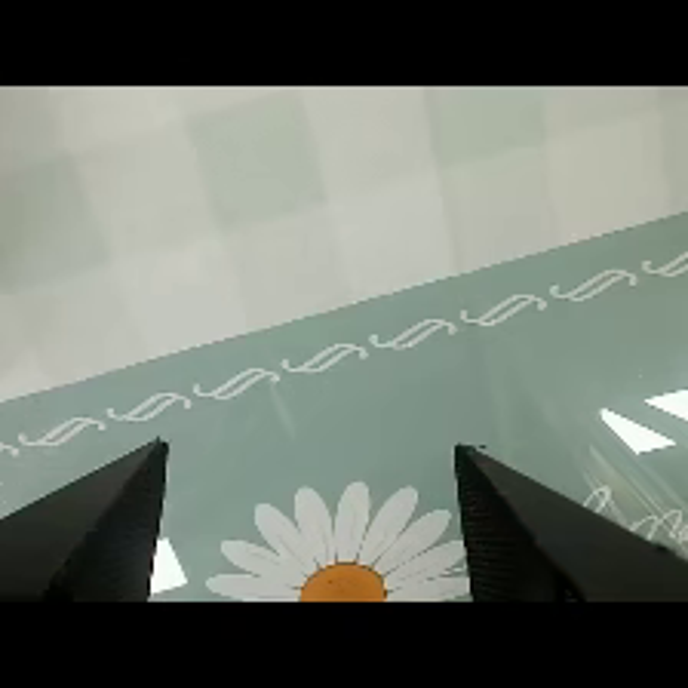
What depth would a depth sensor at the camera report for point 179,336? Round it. 0.27 meters.
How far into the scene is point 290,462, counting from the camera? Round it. 0.29 meters.
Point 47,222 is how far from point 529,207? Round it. 0.17 meters.
